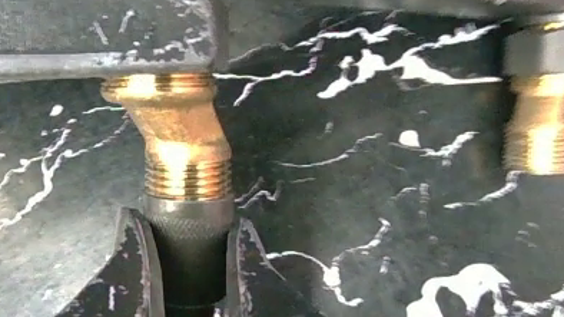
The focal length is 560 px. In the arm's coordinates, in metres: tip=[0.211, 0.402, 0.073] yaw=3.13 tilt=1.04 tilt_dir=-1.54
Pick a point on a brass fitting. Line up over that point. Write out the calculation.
Brass fitting: pixel (171, 105)
Where the gripper would land: (200, 227)
Gap right in the picture ≈ -0.003 m
Gap up in the picture ≈ 0.024 m
Picture right, in the arm's axes = (cos(yaw), sin(yaw)) = (cos(3.13), sin(3.13)) = (-1.000, 0.012)
Picture up, in the arm's axes = (-sin(yaw), cos(yaw)) = (-0.012, -1.000)
Move = gap right · picture right + gap up · picture up = -0.003 · (-1.000, 0.012) + 0.024 · (-0.012, -1.000) = (0.003, -0.024) m
Goal = tip + move = (0.211, 0.402) + (0.003, -0.024) = (0.214, 0.378) m
Length of the move = √(0.003² + (-0.024)²) = 0.024 m
Lined up to begin with (within 0.02 m)? 0.024 ≥ 0.02, so no
